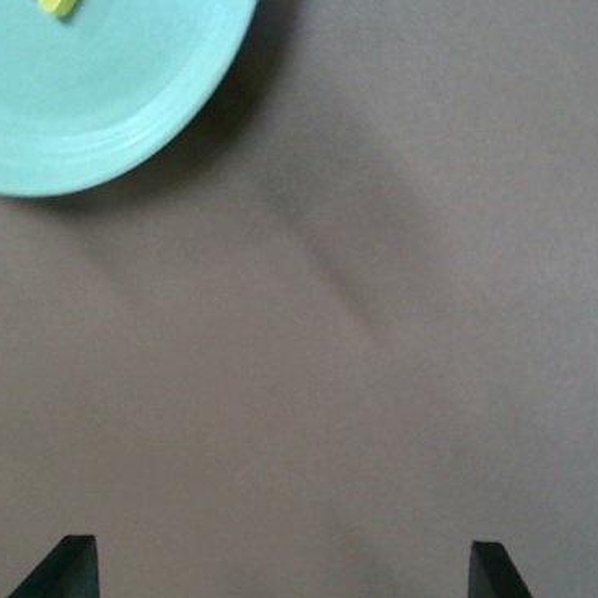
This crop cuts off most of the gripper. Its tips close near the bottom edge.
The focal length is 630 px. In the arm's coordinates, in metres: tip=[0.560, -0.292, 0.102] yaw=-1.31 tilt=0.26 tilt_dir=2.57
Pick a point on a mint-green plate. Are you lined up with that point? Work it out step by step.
Mint-green plate: at (10, 98)
Going straight down, the gripper lands at: (349, 414)
Gap right in the image ≈ -0.136 m
Gap up in the image ≈ 0.130 m
Image right, in the arm's axes = (cos(yaw), sin(yaw)) = (cos(-1.31), sin(-1.31)) = (0.258, -0.966)
Image up, in the arm's axes = (-sin(yaw), cos(yaw)) = (0.966, 0.258)
Move = gap right × image right + gap up × image up = -0.136 × (0.258, -0.966) + 0.130 × (0.966, 0.258) = (0.090, 0.165) m
New position = tip + move = (0.560, -0.292) + (0.090, 0.165) = (0.650, -0.127) m
Length of the move = √(0.090² + 0.165²) = 0.188 m
Lined up (within 0.02 m)? 0.188 ≥ 0.02, so no
